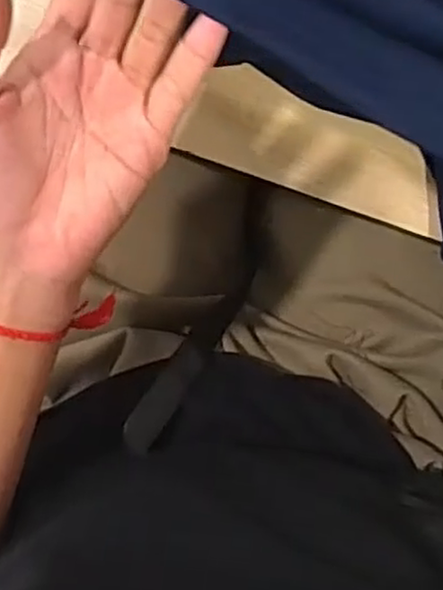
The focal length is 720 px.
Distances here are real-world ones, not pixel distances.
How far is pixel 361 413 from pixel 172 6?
0.330 meters

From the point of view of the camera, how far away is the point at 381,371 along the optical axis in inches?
21.19

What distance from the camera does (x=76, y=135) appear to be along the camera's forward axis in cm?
34.6

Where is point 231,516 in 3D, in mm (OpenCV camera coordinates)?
(6, 106, 368)

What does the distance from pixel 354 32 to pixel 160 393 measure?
0.256 metres

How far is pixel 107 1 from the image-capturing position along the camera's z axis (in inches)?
13.02

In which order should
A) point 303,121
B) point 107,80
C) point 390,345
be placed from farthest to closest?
point 390,345, point 303,121, point 107,80

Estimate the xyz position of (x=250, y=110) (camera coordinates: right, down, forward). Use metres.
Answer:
(0.020, -0.130, 0.493)

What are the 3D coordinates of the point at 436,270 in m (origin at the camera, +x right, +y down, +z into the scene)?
(0.172, -0.020, 0.569)

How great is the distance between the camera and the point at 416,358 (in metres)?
0.550

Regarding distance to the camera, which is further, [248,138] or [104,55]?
[248,138]

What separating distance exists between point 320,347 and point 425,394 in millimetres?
92

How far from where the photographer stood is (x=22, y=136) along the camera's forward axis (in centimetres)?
33.3

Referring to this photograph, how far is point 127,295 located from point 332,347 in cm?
15.9

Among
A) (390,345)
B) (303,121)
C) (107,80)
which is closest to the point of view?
(107,80)

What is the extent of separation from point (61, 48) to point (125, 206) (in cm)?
8.2

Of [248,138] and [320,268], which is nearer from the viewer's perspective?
[248,138]

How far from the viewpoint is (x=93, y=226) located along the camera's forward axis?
0.339 m

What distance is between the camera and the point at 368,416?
0.533m

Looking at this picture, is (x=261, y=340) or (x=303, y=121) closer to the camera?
(x=303, y=121)

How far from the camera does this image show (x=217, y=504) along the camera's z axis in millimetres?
378

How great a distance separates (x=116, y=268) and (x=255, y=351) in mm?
124

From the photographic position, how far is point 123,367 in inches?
21.67
